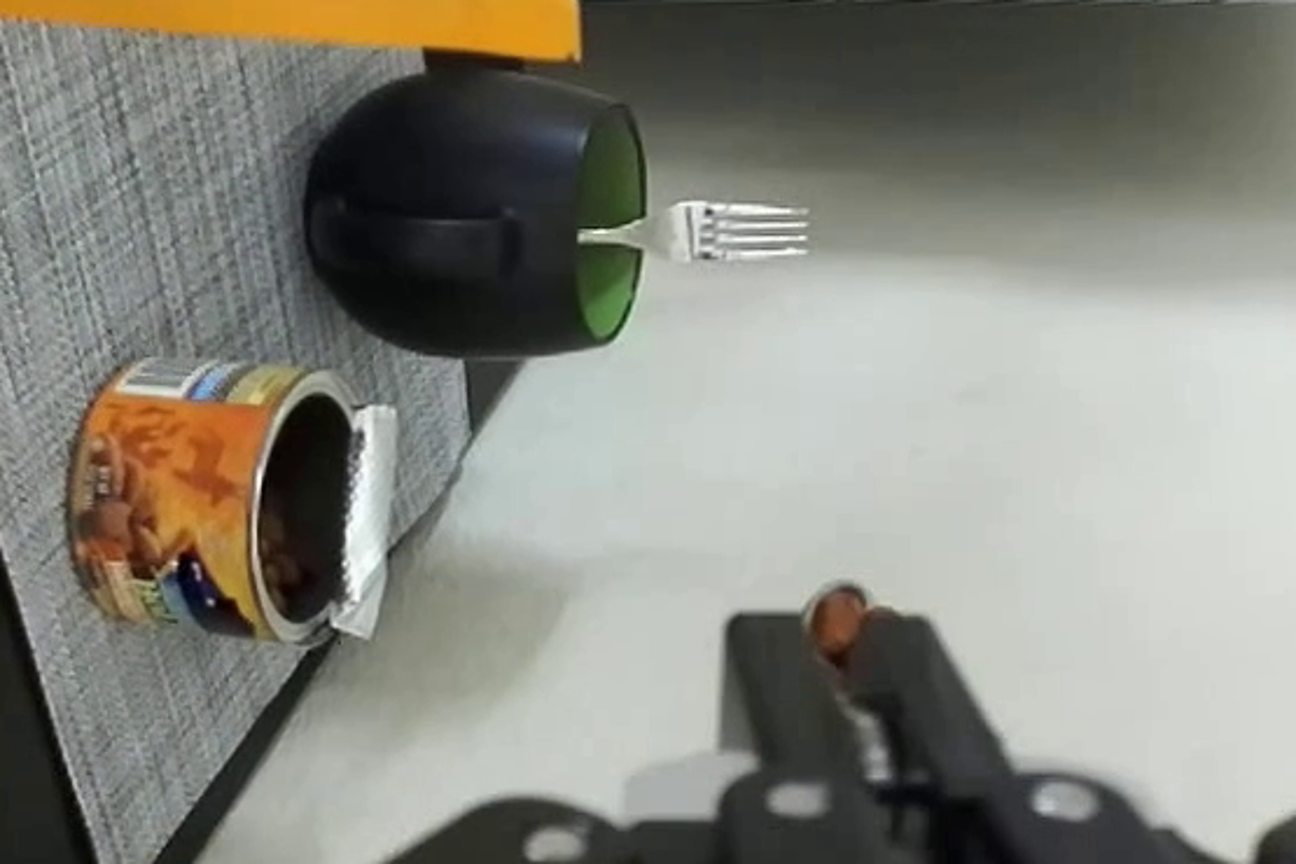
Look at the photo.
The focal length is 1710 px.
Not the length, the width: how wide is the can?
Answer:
10.4 cm
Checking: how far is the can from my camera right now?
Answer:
48.7 cm
